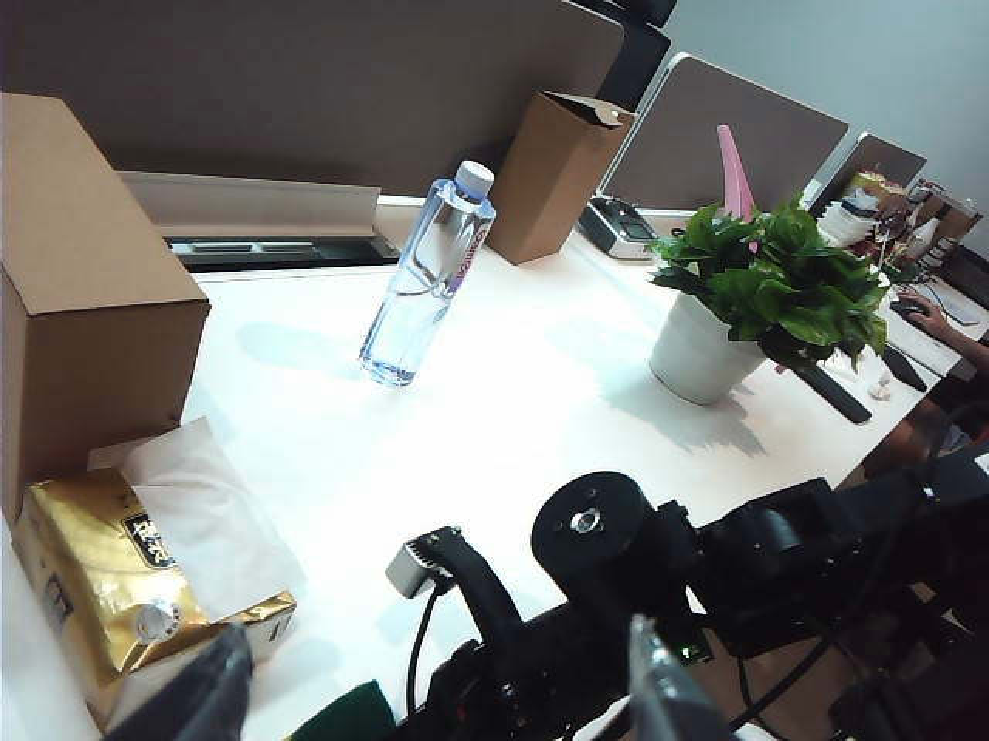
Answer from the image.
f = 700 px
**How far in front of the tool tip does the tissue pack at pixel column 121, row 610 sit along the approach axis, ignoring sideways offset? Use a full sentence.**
The remaining forward travel before the fingers are even with the tissue pack at pixel column 121, row 610 is 0.191 m.

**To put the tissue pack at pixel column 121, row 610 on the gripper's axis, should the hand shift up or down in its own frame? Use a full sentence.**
For pointing at the tissue pack at pixel column 121, row 610, the required vertical shift in the tool frame is down.

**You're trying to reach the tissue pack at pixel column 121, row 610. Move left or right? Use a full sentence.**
Horizontally, the tissue pack at pixel column 121, row 610 is offset from the gripper to the left.

